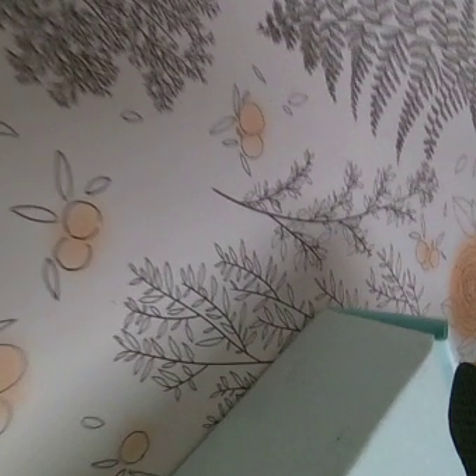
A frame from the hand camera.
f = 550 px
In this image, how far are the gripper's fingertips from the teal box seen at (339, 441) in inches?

Roughly 2.2 in

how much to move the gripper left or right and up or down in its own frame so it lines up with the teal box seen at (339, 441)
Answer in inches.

1.3 in to the right and 1.6 in down

